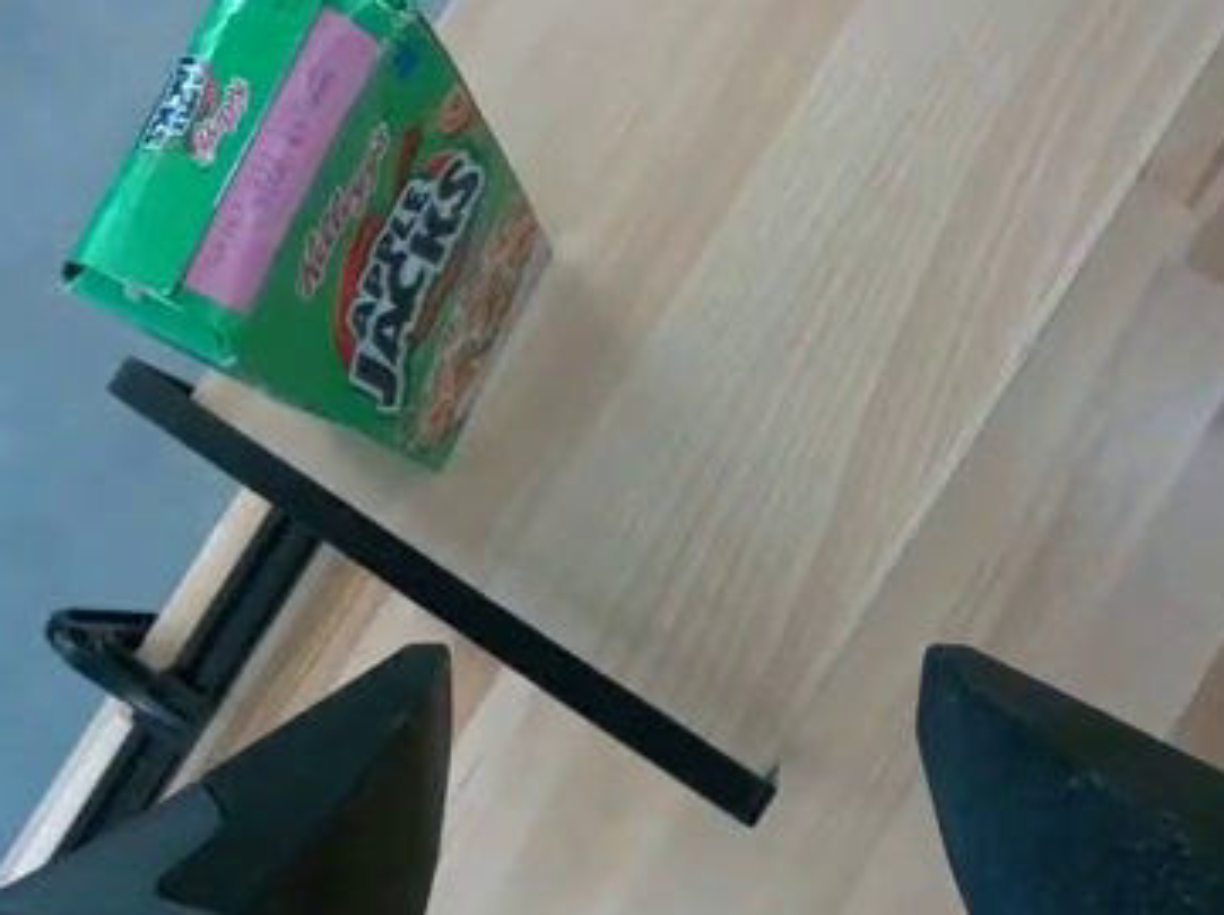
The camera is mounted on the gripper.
Question: How far should the jaws open to grab the green cereal box?
Answer: approximately 0.074 metres

Question: Where along the depth axis is the green cereal box, counting from the camera?
Answer: approximately 0.201 metres

